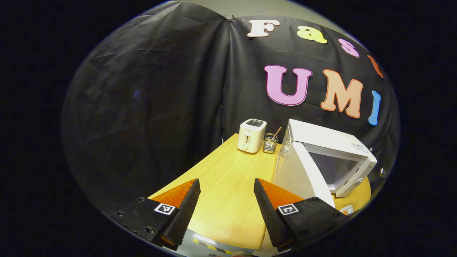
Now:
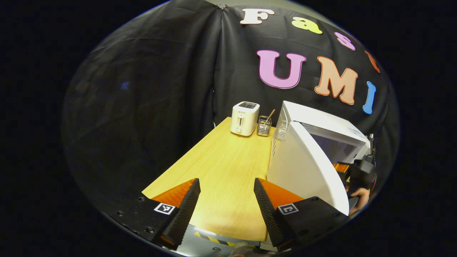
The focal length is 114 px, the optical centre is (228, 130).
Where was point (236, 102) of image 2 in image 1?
[243, 119]
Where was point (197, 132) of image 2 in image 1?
[205, 146]
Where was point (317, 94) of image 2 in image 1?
[323, 110]
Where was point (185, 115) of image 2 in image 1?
[194, 129]
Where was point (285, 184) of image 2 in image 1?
hidden
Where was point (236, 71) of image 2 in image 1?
[245, 88]
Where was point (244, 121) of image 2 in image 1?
[251, 139]
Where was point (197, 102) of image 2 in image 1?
[207, 117]
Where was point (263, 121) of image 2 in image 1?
[269, 138]
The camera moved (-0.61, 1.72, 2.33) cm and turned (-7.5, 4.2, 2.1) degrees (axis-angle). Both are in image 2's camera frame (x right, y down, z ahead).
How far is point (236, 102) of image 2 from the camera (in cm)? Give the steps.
Same point in image 1: (243, 119)
Lens distortion: too large to triangulate
Depth by eye ≈ 79.0 cm
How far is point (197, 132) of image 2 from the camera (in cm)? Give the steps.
Same point in image 1: (205, 146)
Lens distortion: small
Corrected for the turn = (205, 146) rotated by (7.5, -4.2, -2.1) degrees = (197, 132)
Disparity in x = 197 - 197 = 0 px, too small to triangulate
Depth by eye ≈ 81.7 cm
